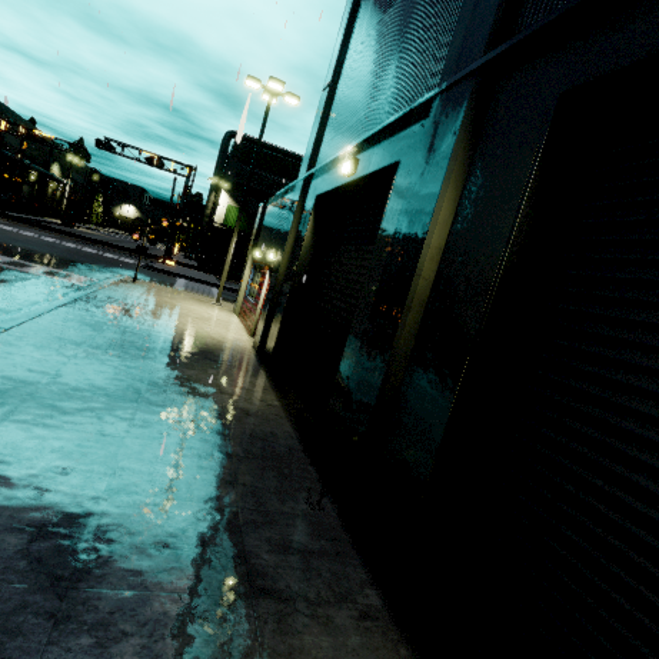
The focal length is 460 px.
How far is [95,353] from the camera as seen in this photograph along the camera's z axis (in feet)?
27.3

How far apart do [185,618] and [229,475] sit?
219 cm

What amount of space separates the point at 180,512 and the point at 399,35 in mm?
8310

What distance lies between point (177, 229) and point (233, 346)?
31.3 meters

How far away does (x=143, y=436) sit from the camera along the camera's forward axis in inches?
218

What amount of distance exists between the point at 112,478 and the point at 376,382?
113 inches

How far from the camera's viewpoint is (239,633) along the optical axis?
3.02 meters

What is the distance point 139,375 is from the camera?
7833 mm

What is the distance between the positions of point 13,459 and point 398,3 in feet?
31.3

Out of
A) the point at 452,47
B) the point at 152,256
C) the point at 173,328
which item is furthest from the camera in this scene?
the point at 152,256

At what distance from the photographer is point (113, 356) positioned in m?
8.48

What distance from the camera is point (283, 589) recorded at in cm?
357

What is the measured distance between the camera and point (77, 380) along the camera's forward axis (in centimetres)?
674

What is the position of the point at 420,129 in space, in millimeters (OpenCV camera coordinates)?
(1226, -2685, 6206)

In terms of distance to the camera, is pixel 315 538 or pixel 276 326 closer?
pixel 315 538

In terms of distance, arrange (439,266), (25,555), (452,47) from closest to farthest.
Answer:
1. (25,555)
2. (439,266)
3. (452,47)

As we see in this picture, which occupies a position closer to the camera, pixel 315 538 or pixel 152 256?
pixel 315 538

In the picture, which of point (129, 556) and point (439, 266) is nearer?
point (129, 556)

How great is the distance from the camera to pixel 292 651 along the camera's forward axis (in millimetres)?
3006

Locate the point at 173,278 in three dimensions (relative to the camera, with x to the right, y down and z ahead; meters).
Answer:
(-11.06, -3.60, 32.45)

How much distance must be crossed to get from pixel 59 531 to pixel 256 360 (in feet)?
27.0

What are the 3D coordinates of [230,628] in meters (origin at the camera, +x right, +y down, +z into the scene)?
(-0.67, 2.02, 3.05)

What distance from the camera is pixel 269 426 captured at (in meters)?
7.16
